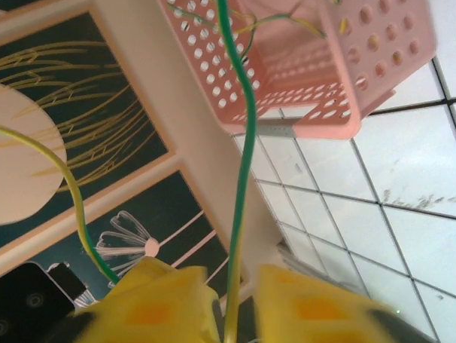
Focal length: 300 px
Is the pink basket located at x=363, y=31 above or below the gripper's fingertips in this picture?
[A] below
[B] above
B
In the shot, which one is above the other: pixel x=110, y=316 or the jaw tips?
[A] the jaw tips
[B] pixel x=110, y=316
A
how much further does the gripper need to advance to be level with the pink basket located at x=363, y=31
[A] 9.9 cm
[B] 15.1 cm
A
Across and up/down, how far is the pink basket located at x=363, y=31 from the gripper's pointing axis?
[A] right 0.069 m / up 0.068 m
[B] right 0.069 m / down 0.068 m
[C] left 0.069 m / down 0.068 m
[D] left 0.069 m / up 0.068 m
A
